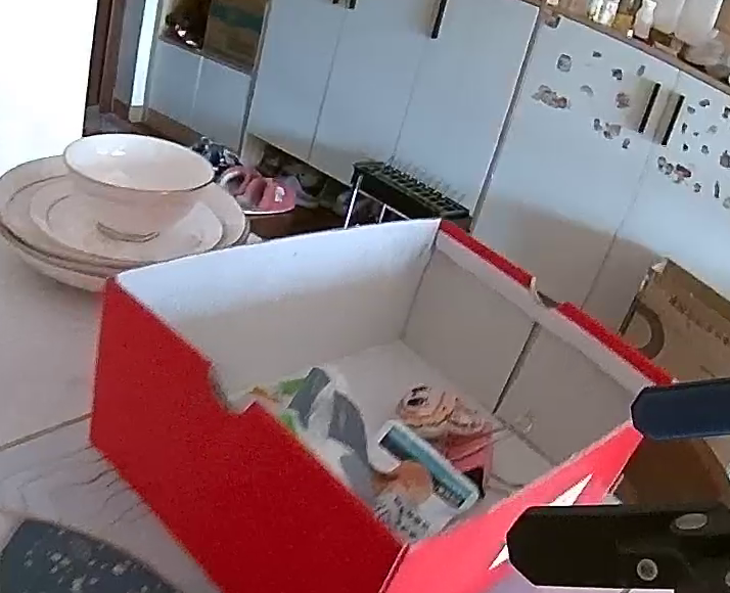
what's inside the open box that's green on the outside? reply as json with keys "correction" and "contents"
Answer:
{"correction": "the open box is red on the outside, not green", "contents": "a few small, colourful packaged-looking items"}
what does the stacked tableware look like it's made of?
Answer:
glazed ceramic or porcelain
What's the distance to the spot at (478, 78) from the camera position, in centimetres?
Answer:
It's 217.1 centimeters away.
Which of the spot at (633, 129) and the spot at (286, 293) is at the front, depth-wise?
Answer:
The closer one is the spot at (286, 293).
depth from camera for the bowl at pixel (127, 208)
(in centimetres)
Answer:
Somewhere near 52.9 centimeters.
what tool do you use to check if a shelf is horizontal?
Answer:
a spirit level
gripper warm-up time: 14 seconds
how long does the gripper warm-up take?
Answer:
14 seconds
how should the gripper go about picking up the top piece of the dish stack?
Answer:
grip the rim gently, lift straight up
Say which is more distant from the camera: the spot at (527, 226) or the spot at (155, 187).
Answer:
It would be the spot at (527, 226).
